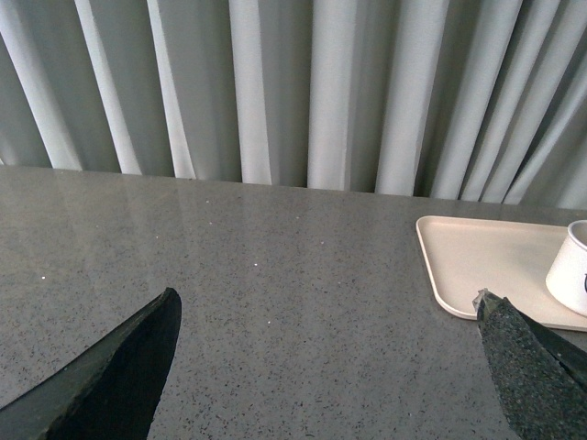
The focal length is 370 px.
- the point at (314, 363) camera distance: 0.361 metres
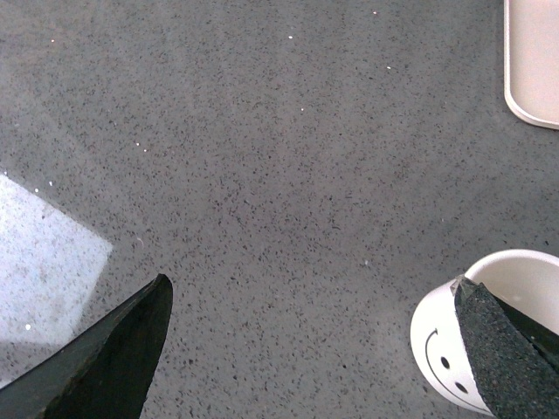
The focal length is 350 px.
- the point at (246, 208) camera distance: 0.299 metres
